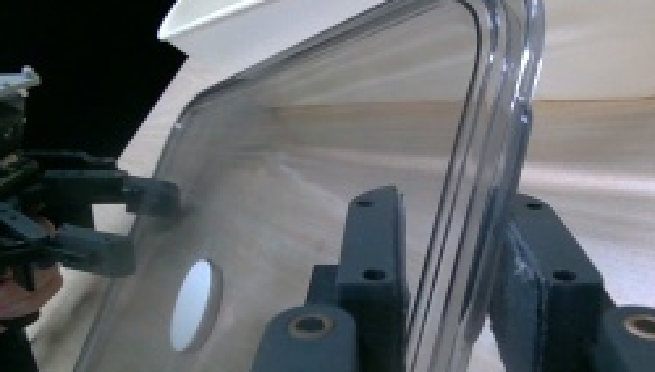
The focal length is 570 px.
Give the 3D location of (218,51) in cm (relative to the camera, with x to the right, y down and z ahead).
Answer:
(-5.4, -6.8, 29.8)

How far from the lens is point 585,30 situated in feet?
0.468

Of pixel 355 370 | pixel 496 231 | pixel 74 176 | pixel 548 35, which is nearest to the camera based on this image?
pixel 355 370

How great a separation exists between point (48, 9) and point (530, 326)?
4.223ft

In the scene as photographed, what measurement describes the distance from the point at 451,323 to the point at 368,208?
2.5cm

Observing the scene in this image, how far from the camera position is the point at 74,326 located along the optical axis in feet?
1.390

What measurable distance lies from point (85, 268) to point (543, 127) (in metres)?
0.248

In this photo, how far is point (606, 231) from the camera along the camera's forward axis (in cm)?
14.6

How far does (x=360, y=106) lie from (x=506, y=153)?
140mm

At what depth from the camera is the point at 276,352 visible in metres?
0.068

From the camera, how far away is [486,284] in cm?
9.5

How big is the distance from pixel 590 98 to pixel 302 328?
0.446 ft

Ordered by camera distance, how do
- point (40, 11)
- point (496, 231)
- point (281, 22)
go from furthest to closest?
1. point (40, 11)
2. point (281, 22)
3. point (496, 231)

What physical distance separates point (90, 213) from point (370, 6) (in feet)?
0.885

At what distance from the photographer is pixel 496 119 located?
0.111m

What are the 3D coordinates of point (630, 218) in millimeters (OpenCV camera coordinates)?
(80, 9, 143)

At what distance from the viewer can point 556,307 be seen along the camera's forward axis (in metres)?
0.072

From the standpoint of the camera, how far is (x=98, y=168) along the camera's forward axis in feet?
1.294

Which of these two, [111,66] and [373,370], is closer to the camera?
[373,370]

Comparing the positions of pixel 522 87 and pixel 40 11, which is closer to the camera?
pixel 522 87

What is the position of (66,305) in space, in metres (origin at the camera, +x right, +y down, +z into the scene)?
(-0.197, 0.092, 0.456)

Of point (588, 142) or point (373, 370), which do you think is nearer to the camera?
point (373, 370)

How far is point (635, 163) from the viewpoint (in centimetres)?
15.0
